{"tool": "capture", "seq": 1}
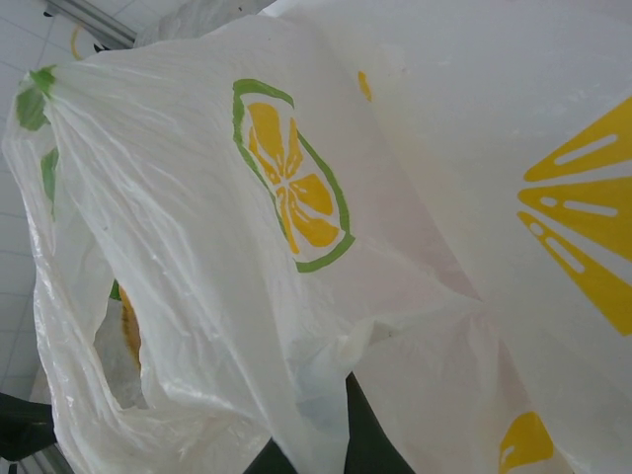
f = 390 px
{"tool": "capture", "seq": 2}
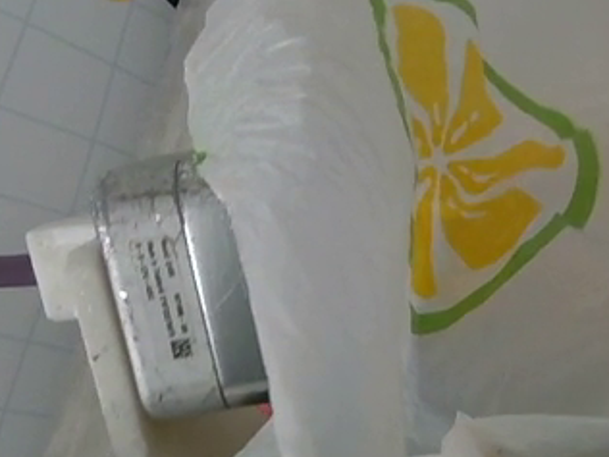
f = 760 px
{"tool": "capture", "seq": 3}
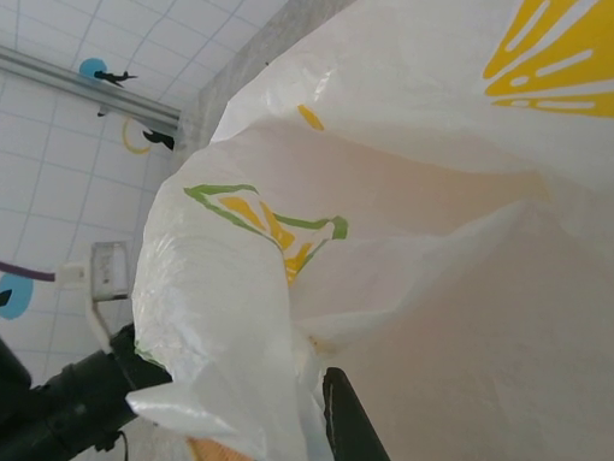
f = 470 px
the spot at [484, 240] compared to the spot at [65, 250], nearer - The spot at [484, 240]
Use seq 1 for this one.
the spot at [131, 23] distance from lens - 0.73 m
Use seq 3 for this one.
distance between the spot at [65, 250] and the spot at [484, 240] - 0.77 m
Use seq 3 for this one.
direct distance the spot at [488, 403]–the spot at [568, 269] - 0.07 m
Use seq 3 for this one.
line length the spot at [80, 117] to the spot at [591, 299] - 0.87 m
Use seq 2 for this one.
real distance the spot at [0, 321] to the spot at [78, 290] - 0.72 m
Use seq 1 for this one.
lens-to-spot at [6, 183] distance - 0.66 m
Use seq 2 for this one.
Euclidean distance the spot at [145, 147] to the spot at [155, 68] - 0.15 m
